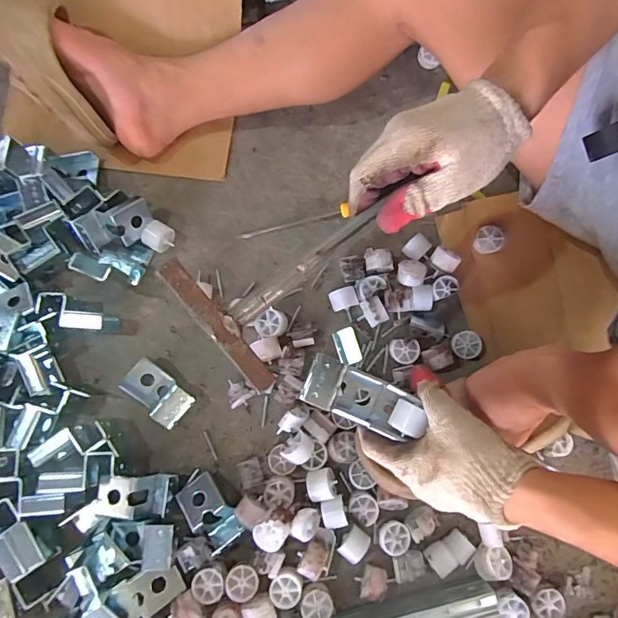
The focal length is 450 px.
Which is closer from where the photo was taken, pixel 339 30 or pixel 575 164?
pixel 575 164

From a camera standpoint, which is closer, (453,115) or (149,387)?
(453,115)

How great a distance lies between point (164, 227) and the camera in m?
0.583

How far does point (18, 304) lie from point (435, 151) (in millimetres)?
518

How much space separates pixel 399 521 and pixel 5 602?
0.423m

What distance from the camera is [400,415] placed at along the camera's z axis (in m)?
0.398

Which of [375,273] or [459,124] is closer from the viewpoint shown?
[459,124]

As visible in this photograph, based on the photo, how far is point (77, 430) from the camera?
0.557 m

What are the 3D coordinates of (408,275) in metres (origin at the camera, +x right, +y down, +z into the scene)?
(0.125, -0.042, 0.549)

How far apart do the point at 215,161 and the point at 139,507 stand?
44.3 cm

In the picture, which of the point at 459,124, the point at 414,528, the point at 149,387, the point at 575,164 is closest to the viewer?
the point at 459,124

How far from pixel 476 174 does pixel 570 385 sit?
0.200 meters

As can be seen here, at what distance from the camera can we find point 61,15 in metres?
0.551

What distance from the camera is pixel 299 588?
502mm

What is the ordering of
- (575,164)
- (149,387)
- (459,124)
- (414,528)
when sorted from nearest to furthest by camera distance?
(459,124)
(575,164)
(414,528)
(149,387)

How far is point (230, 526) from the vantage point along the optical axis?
21.14 inches

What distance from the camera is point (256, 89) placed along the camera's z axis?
0.567 m

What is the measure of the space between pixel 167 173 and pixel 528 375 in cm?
51.6

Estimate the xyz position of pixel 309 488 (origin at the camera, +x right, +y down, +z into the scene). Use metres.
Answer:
(0.001, 0.206, 0.518)

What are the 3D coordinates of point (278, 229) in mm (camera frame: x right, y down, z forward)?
(-38, -105, 598)

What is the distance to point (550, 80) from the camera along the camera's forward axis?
311 mm

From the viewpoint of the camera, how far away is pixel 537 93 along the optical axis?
0.312 meters

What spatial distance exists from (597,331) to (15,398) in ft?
2.269
